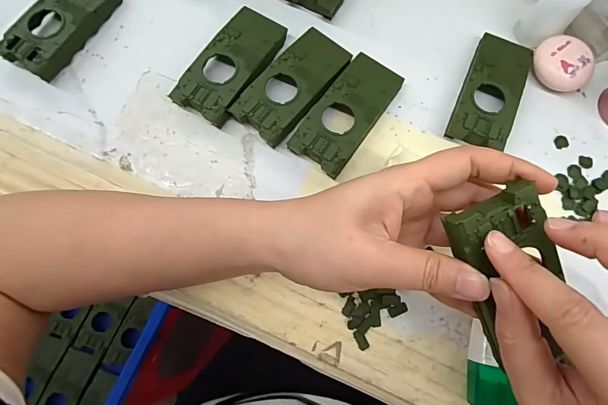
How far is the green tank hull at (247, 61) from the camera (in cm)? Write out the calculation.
Edges: (264, 16), (194, 110)
True size ≈ 9.8 cm
Apparent size = sqrt((264 - 194)^2 + (110 - 16)^2) = 117 px
Focal length ≈ 370 px
Depth = focal length * true size / apparent size = 370 * 9.8 / 117 = 31.0 cm
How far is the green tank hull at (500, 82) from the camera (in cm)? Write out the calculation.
Edges: (510, 42), (472, 145)
True size ≈ 9.2 cm
Apparent size = sqrt((510 - 472)^2 + (145 - 42)^2) = 110 px
Depth = focal length * true size / apparent size = 370 * 9.2 / 110 = 30.9 cm
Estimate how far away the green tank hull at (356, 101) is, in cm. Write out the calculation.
Edges: (380, 64), (311, 159)
True size ≈ 9.6 cm
Apparent size = sqrt((380 - 311)^2 + (159 - 64)^2) = 117 px
Depth = focal length * true size / apparent size = 370 * 9.6 / 117 = 30.4 cm
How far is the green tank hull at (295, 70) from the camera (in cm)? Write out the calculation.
Edges: (329, 38), (252, 127)
True size ≈ 9.6 cm
Apparent size = sqrt((329 - 252)^2 + (127 - 38)^2) = 118 px
Depth = focal length * true size / apparent size = 370 * 9.6 / 118 = 30.1 cm
